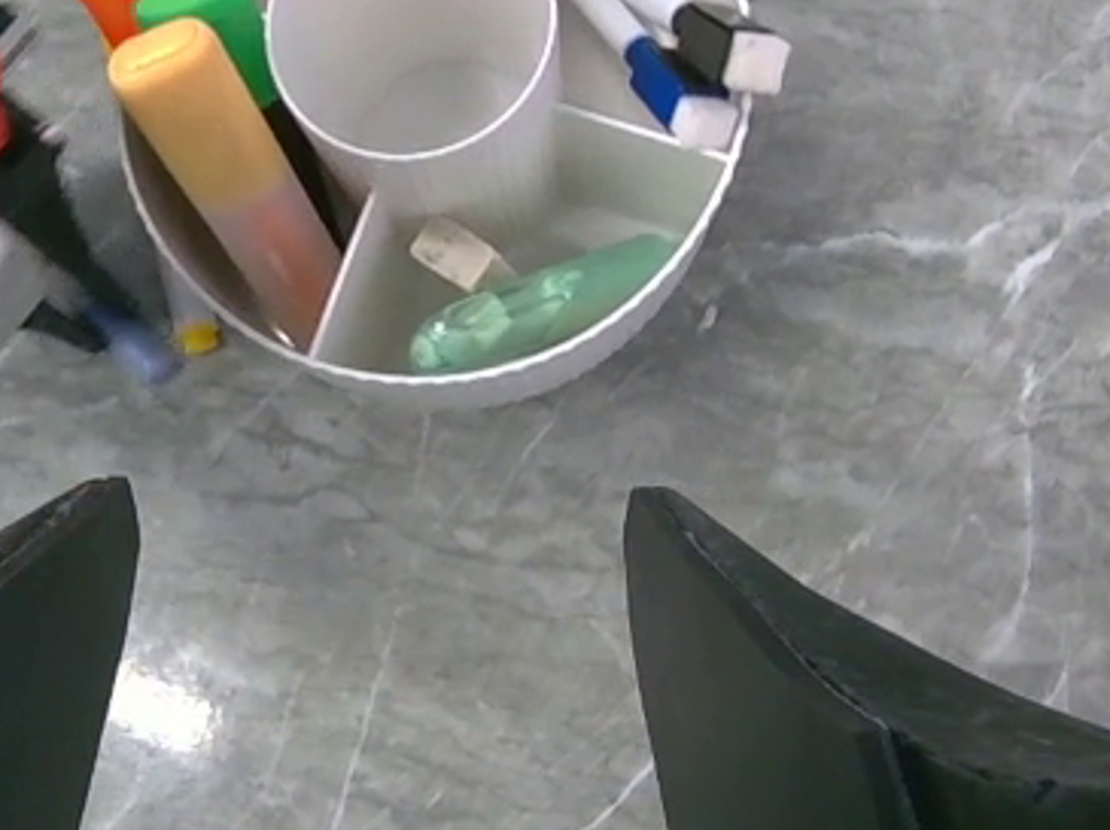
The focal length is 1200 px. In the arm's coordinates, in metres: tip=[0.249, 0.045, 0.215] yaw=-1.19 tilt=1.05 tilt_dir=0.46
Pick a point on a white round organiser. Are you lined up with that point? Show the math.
White round organiser: pixel (469, 390)
Spot straight below the gripper: (504, 544)
Error right in the picture ≈ -0.002 m
Error up in the picture ≈ 0.034 m
Picture right, in the arm's axes = (cos(yaw), sin(yaw)) = (cos(-1.19), sin(-1.19)) = (0.372, -0.928)
Picture up, in the arm's axes = (-sin(yaw), cos(yaw)) = (0.928, 0.372)
Move = error right * picture right + error up * picture up = -0.002 * (0.372, -0.928) + 0.034 * (0.928, 0.372) = (0.031, 0.015) m
Goal = tip + move = (0.249, 0.045) + (0.031, 0.015) = (0.280, 0.060) m
Length of the move = sqrt(0.031^2 + 0.015^2) = 0.034 m
Lined up (within 0.02 m)? 0.034 >= 0.02, so no
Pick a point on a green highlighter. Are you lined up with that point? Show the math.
Green highlighter: pixel (205, 1)
Spot straight below the gripper: (504, 544)
Error right in the picture ≈ -0.052 m
Error up in the picture ≈ 0.111 m
Picture right, in the arm's axes = (cos(yaw), sin(yaw)) = (cos(-1.19), sin(-1.19)) = (0.372, -0.928)
Picture up, in the arm's axes = (-sin(yaw), cos(yaw)) = (0.928, 0.372)
Move = error right * picture right + error up * picture up = -0.052 * (0.372, -0.928) + 0.111 * (0.928, 0.372) = (0.084, 0.090) m
Goal = tip + move = (0.249, 0.045) + (0.084, 0.090) = (0.333, 0.135) m
Length of the move = sqrt(0.084^2 + 0.090^2) = 0.123 m
Lined up (within 0.02 m)? 0.123 >= 0.02, so no
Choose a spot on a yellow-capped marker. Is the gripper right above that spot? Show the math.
Yellow-capped marker: pixel (217, 156)
Spot straight below the gripper: (504, 544)
Error right in the picture ≈ -0.050 m
Error up in the picture ≈ 0.078 m
Picture right, in the arm's axes = (cos(yaw), sin(yaw)) = (cos(-1.19), sin(-1.19)) = (0.372, -0.928)
Picture up, in the arm's axes = (-sin(yaw), cos(yaw)) = (0.928, 0.372)
Move = error right * picture right + error up * picture up = -0.050 * (0.372, -0.928) + 0.078 * (0.928, 0.372) = (0.054, 0.075) m
Goal = tip + move = (0.249, 0.045) + (0.054, 0.075) = (0.303, 0.120) m
Length of the move = sqrt(0.054^2 + 0.075^2) = 0.092 m
Lined up (within 0.02 m)? 0.092 >= 0.02, so no
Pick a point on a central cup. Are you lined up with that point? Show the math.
Central cup: pixel (415, 16)
Spot straight below the gripper: (504, 544)
Error right in the picture ≈ -0.016 m
Error up in the picture ≈ 0.134 m
Picture right, in the arm's axes = (cos(yaw), sin(yaw)) = (cos(-1.19), sin(-1.19)) = (0.372, -0.928)
Picture up, in the arm's axes = (-sin(yaw), cos(yaw)) = (0.928, 0.372)
Move = error right * picture right + error up * picture up = -0.016 * (0.372, -0.928) + 0.134 * (0.928, 0.372) = (0.118, 0.065) m
Goal = tip + move = (0.249, 0.045) + (0.118, 0.065) = (0.367, 0.110) m
Length of the move = sqrt(0.118^2 + 0.065^2) = 0.135 m
Lined up (within 0.02 m)? 0.135 >= 0.02, so no
